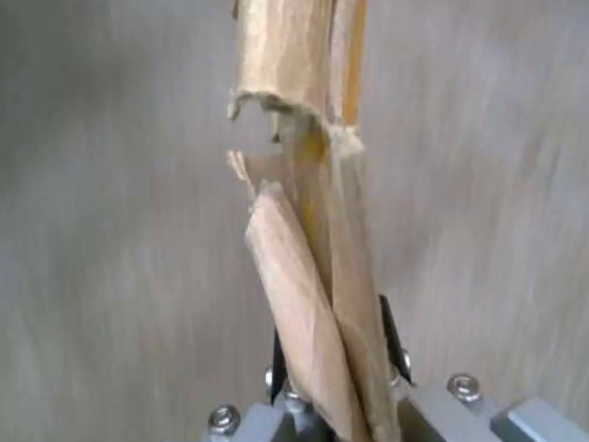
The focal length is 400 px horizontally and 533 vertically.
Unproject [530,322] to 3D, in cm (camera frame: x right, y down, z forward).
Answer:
(16.8, 5.4, 27.6)

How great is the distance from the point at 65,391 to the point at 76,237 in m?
0.083

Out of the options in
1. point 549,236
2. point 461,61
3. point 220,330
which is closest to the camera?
point 220,330

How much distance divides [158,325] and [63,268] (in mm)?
74

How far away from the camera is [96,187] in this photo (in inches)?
11.77

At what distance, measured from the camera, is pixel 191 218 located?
29.4 centimetres

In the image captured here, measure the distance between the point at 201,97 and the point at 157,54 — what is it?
0.062 m

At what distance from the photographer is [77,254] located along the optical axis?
272 mm

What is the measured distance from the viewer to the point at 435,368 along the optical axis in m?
0.256

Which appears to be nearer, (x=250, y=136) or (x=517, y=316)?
(x=517, y=316)

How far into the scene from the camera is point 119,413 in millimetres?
229

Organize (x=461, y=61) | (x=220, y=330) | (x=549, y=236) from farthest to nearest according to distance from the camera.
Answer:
(x=461, y=61), (x=549, y=236), (x=220, y=330)

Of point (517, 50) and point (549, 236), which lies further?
point (517, 50)

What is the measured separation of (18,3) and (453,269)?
44.4 centimetres

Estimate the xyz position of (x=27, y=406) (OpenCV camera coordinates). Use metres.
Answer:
(-0.152, 0.079, 0.226)

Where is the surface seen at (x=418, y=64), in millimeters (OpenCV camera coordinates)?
(127, -121, 403)

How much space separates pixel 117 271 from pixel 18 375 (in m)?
0.069

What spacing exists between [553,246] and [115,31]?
1.364 ft

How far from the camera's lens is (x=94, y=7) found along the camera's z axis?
1.312 feet

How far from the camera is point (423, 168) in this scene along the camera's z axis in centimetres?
33.6

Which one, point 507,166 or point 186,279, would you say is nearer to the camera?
point 186,279

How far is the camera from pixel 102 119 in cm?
33.1

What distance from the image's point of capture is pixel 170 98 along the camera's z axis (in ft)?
1.147
